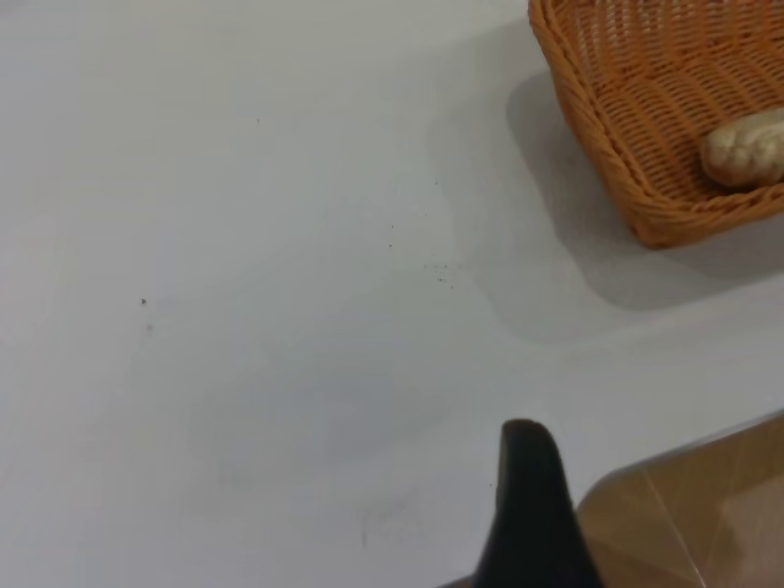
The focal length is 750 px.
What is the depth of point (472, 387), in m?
0.45
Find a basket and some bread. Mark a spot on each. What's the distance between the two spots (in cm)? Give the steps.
Basket: pixel (649, 72), depth ~ 53.6 cm
Bread: pixel (741, 153), depth ~ 44.5 cm
Difference across the image ~ 7.9 cm
Depth difference = 53.6 - 44.5 = 9.1 cm
Distance = sqrt(difference across the image**2 + depth difference**2) = sqrt(7.9**2 + 9.1**2) = 12.1 cm
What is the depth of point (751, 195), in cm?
39.3
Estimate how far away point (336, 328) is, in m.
0.48
